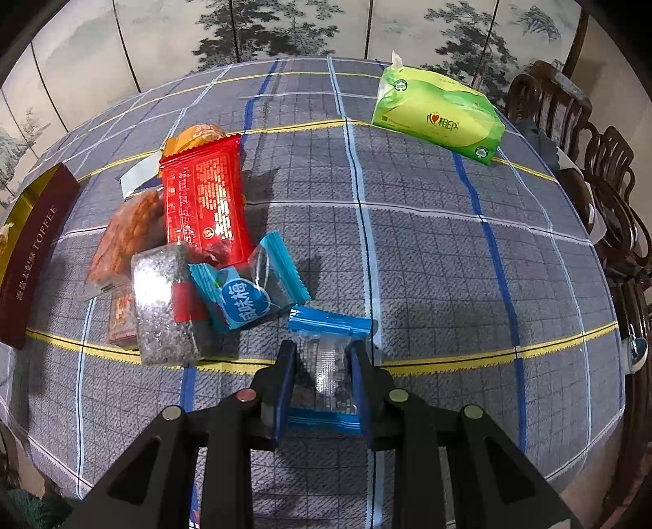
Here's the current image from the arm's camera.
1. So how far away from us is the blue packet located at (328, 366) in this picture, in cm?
10 cm
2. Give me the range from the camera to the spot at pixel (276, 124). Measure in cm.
22 cm
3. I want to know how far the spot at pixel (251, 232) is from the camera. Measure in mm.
158 mm
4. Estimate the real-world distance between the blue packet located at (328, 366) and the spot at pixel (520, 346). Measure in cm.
14 cm
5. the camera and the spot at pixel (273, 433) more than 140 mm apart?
no
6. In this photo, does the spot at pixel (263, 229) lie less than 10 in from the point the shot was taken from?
yes
